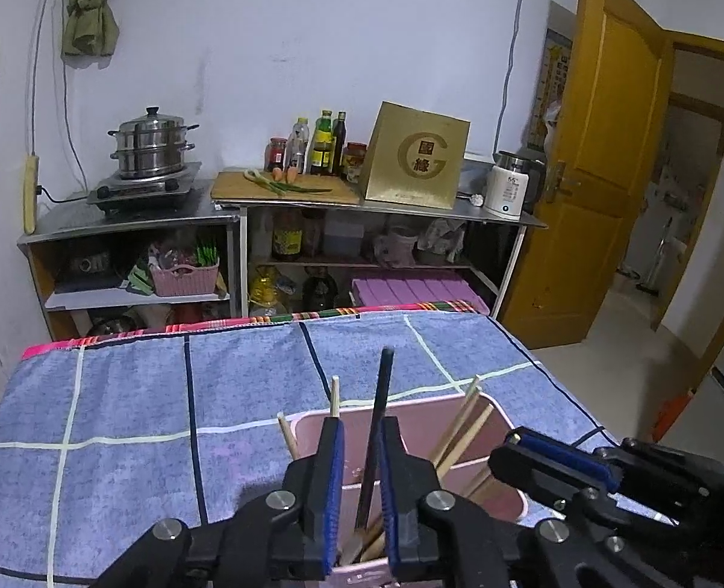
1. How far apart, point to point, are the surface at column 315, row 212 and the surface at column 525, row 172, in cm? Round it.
80 centimeters
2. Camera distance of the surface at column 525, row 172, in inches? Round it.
47 inches
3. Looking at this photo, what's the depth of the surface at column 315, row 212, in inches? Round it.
55 inches
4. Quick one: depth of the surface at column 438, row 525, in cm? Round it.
7 centimeters
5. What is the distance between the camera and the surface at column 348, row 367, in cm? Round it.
46 centimeters
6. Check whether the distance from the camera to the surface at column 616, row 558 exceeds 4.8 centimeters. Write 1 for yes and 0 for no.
1
